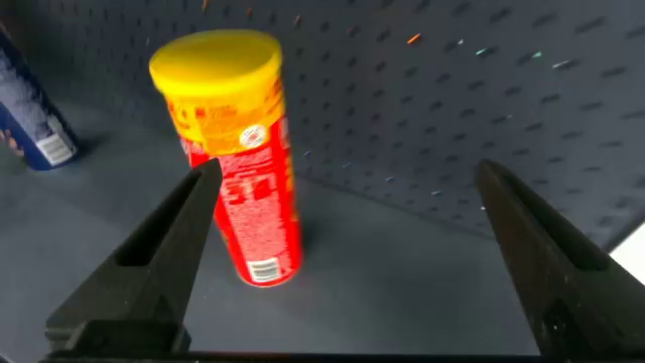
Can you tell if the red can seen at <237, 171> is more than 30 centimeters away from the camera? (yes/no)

no

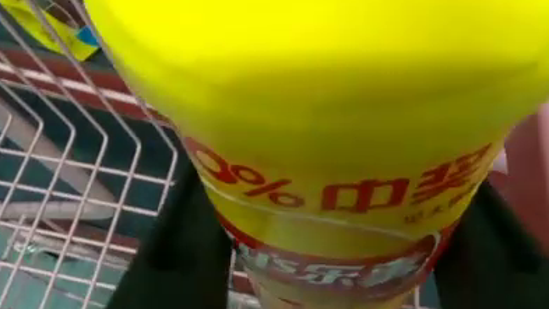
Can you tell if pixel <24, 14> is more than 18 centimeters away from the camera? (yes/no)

yes

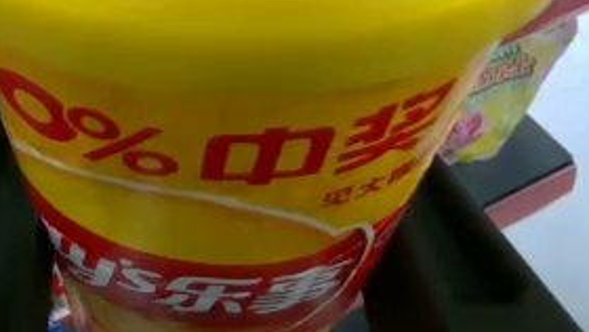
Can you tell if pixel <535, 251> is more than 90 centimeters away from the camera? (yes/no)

yes

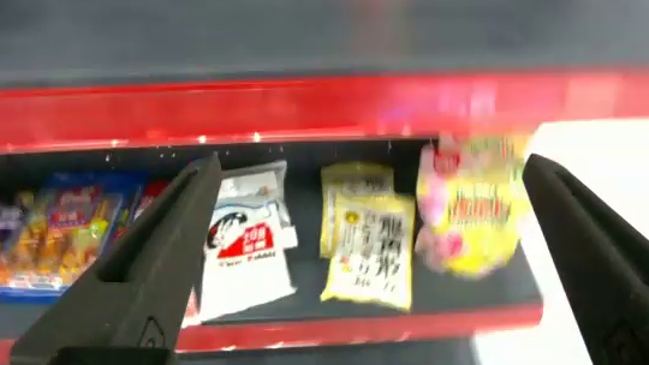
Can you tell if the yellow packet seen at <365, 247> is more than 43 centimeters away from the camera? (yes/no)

yes

